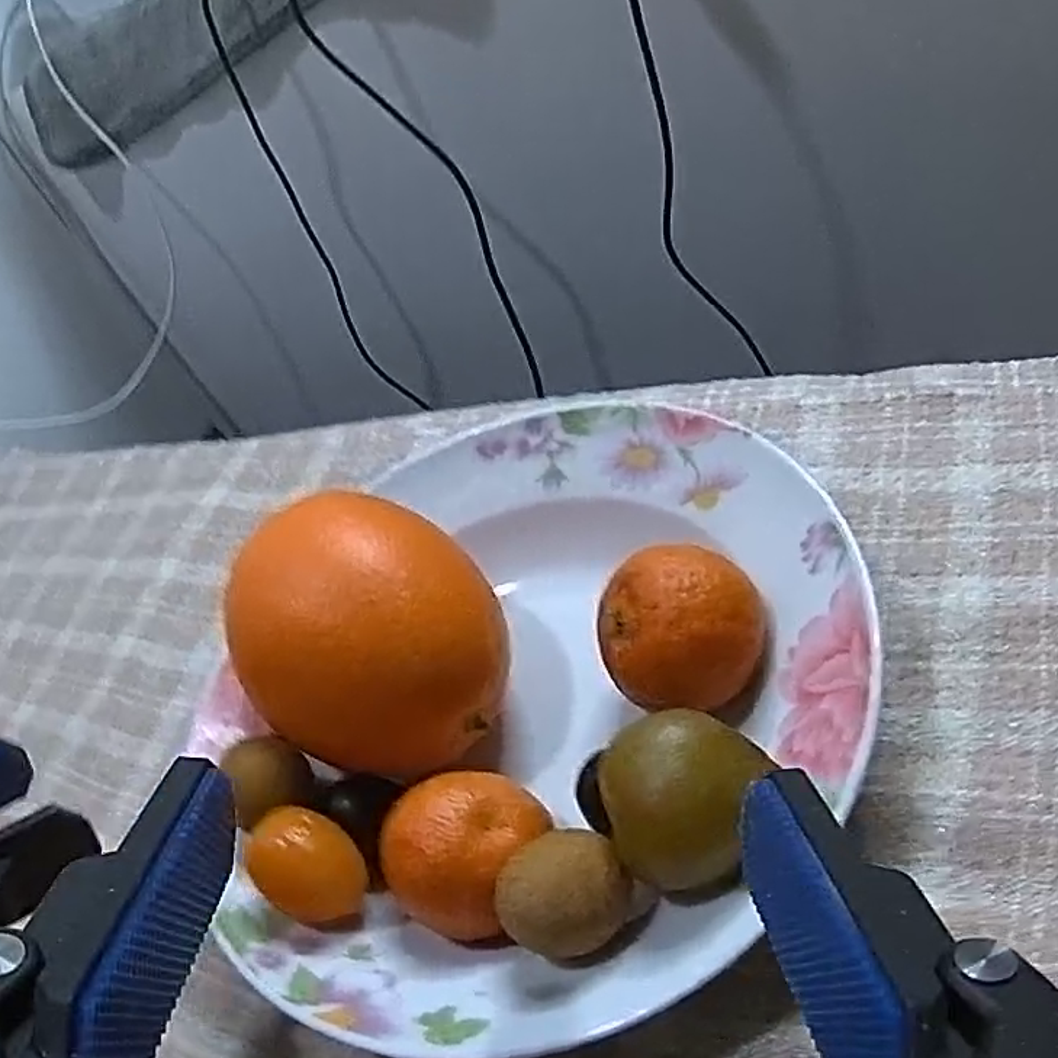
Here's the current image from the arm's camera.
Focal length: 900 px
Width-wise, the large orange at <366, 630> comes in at 7.4 centimetres.
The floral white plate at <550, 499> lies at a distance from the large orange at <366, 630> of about 8.1 centimetres.
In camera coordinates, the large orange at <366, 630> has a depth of 19.3 centimetres.
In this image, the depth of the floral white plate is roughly 25.3 centimetres.
